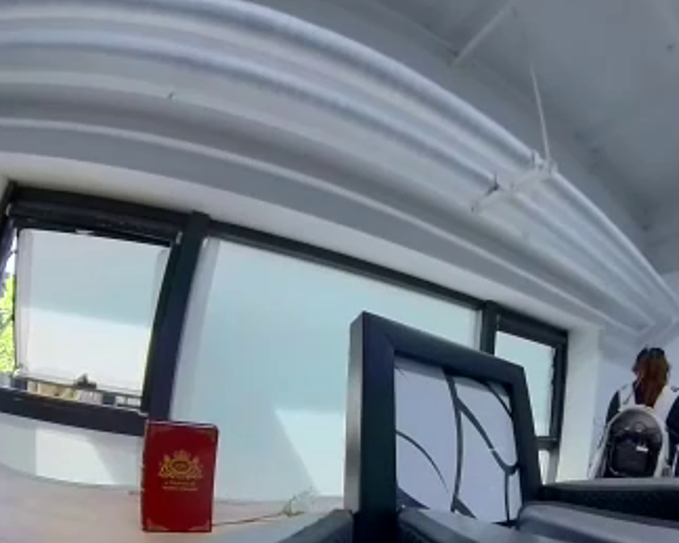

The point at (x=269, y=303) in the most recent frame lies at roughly 1.45 m from the camera.
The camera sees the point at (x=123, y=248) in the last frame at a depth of 1.34 m.
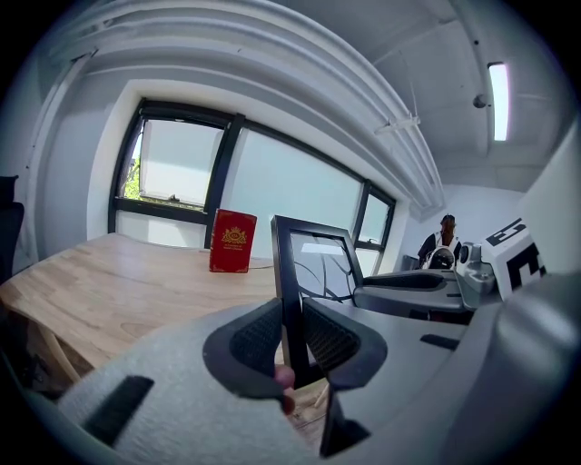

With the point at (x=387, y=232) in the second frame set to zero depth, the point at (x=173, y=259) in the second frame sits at -1.54 m.
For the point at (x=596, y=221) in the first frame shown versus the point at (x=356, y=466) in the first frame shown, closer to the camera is the point at (x=356, y=466) in the first frame shown.
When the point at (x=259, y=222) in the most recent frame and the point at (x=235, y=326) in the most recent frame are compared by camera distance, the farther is the point at (x=259, y=222) in the most recent frame.
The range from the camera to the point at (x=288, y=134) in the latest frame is 1.12 m.
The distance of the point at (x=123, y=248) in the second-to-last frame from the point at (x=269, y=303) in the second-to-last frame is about 0.73 m.
